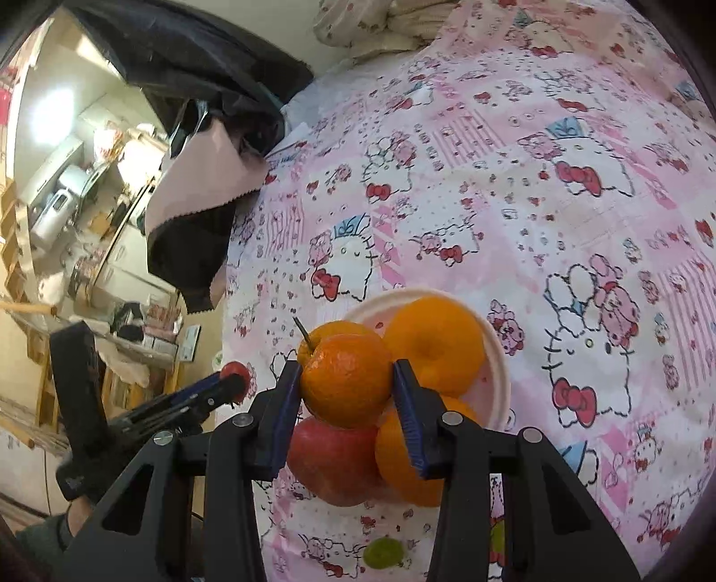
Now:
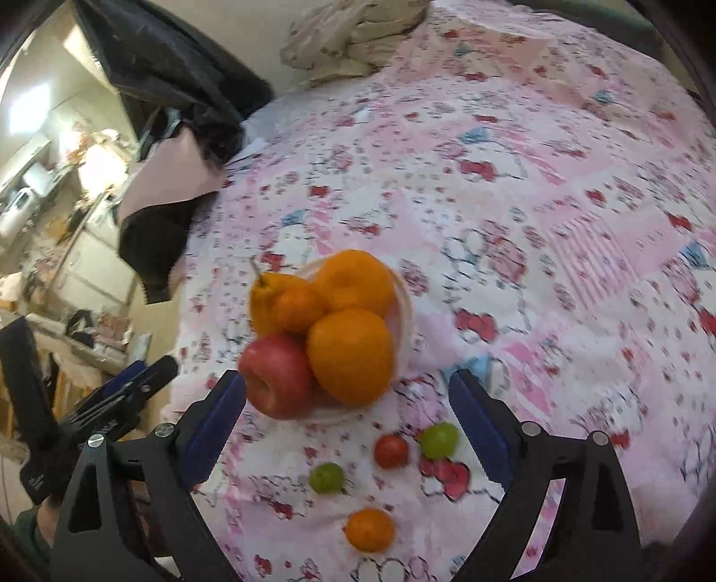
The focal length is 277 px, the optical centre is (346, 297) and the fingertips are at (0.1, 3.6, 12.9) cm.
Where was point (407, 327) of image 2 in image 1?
[497, 404]
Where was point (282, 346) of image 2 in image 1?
[340, 434]
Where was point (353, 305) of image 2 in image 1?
[437, 388]
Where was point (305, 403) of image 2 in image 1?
[366, 490]
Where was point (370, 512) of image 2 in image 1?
out of view
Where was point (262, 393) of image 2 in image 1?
[314, 480]
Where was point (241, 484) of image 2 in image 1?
[290, 537]
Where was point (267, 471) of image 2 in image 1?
[318, 532]
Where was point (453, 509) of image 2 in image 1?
out of view
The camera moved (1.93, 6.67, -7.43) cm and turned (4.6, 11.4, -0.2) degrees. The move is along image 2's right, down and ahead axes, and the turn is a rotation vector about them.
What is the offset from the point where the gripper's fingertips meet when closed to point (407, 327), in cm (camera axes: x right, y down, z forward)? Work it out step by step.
Match in image 1: (497, 404)
Lens distortion: too large to triangulate
Depth by eye: about 25.7 cm
Right of the camera = (x - centre x) * depth / focal length = (407 - 346) * 25.7 / 277 = 5.7 cm
Down from the camera = (y - centre y) * depth / focal length = (327 - 297) * 25.7 / 277 = 2.8 cm
Offset = (right, down, depth) - fingertips = (5.7, 2.8, 25.7) - (0.1, 3.6, 12.9) = (5.6, -0.8, 12.8) cm
Between the fingers? no
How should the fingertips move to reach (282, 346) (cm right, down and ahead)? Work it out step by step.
Match in image 1: (340, 434)
Lens distortion: too large to triangulate
Depth by eye: about 23.1 cm
Right of the camera: about -5.5 cm
Down from the camera: about 4.2 cm
Offset = (right, down, depth) - fingertips = (-5.5, 4.2, 23.1) - (0.1, 3.6, 12.9) = (-5.6, 0.6, 10.2) cm
Between the fingers? no
